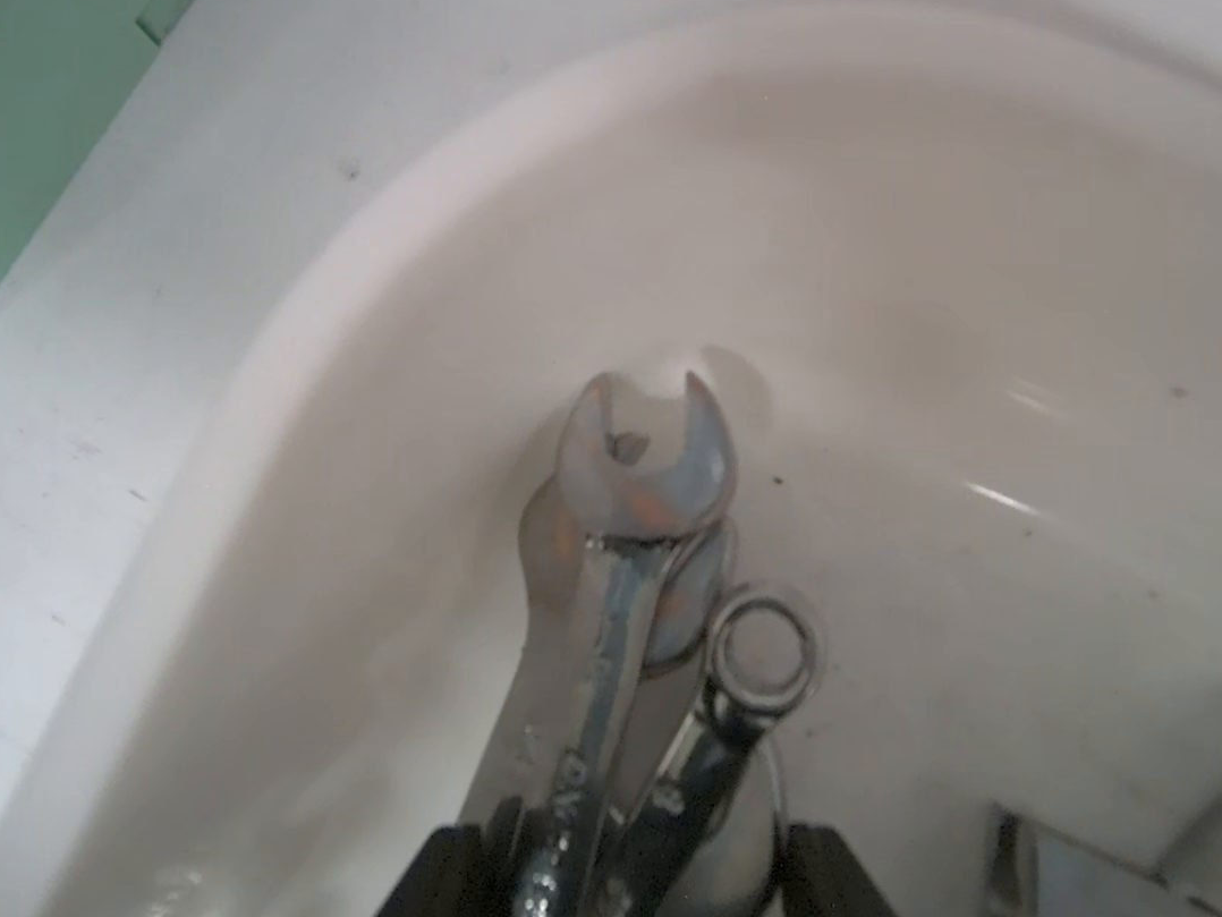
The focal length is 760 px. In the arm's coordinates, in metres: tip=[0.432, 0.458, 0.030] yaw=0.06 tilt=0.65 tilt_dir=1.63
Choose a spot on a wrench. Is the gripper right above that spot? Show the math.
Wrench: at (643, 486)
Spot straight below the gripper: (623, 867)
Error right in the image ≈ 0.003 m
Error up in the image ≈ 0.043 m
Image right, in the arm's axes = (cos(yaw), sin(yaw)) = (cos(0.06), sin(0.06)) = (0.998, 0.060)
Image up, in the arm's axes = (-sin(yaw), cos(yaw)) = (-0.060, 0.998)
Move = error right × image right + error up × image up = 0.003 × (0.998, 0.060) + 0.043 × (-0.060, 0.998) = (0.000, 0.043) m
New position = tip + move = (0.432, 0.458) + (0.000, 0.043) = (0.432, 0.501) m
Distance to move = √(0.000² + 0.043²) = 0.043 m
Lined up (within 0.02 m)? 0.043 ≥ 0.02, so no
